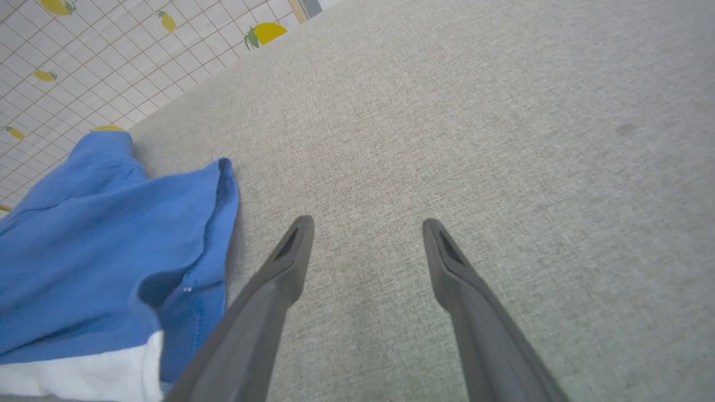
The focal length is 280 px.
I want to know how far point x=238, y=226 is from point x=353, y=338.
1. 19 cm 2. 9 cm 3. 13 cm 4. 7 cm

2.

camera distance: point x=198, y=32 less than point x=565, y=310?
1. Yes 2. No

2.

Point x=238, y=226 or point x=353, y=338: which one is farther away from the camera?
1. point x=238, y=226 2. point x=353, y=338

1.

Which one is more distant from the lens: point x=79, y=200 or point x=337, y=369?
1. point x=337, y=369 2. point x=79, y=200

2.

